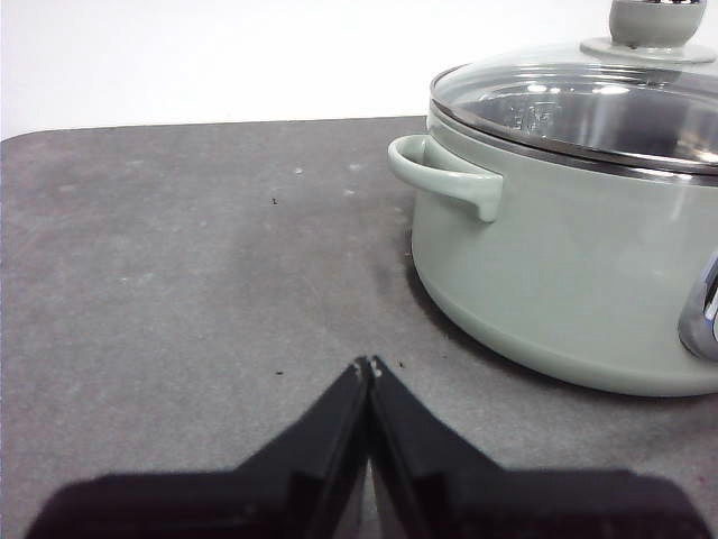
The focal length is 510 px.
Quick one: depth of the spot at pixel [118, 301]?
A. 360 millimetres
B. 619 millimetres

A

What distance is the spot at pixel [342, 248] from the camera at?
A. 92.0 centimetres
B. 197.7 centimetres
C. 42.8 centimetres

C

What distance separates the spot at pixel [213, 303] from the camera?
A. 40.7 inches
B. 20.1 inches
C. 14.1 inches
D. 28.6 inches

C

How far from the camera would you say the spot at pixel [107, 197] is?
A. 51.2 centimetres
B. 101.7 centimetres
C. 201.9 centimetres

A

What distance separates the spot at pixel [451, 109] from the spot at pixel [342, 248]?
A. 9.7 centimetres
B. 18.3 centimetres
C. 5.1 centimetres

B

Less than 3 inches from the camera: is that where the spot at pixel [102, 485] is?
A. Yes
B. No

A

